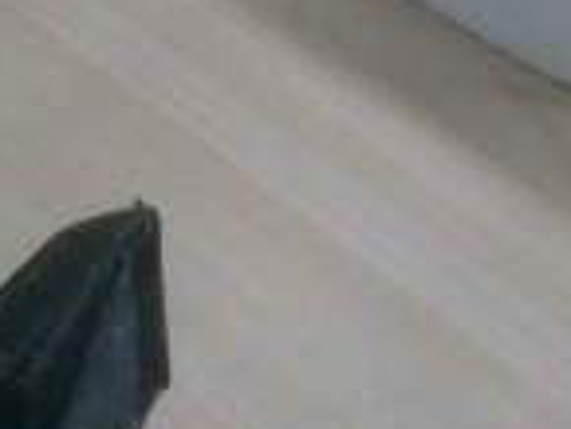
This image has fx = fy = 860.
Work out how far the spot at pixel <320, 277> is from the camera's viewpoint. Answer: About 209 mm.
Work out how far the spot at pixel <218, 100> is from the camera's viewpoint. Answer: About 256 mm.
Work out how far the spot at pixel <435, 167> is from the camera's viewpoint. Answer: About 223 mm.
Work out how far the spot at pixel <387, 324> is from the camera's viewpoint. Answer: About 197 mm.
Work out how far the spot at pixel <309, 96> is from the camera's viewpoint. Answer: About 250 mm.
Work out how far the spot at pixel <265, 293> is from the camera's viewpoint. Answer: About 209 mm.
